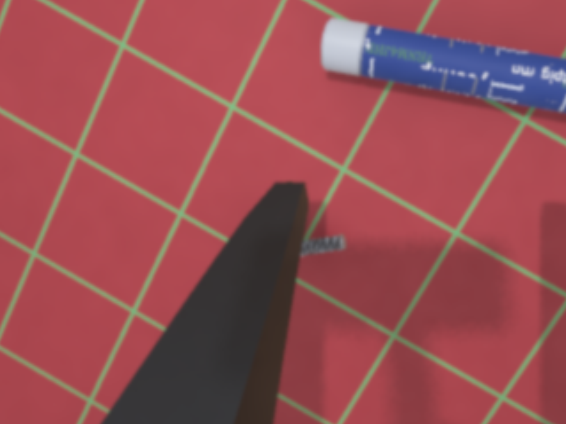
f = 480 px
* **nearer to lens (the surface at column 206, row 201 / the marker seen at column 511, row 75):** marker seen at column 511, row 75
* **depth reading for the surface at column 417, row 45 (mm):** 147
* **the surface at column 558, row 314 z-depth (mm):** 173
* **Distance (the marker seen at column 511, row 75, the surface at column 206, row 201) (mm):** 128
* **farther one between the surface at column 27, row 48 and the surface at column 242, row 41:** surface at column 27, row 48
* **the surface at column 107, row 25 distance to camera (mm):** 197
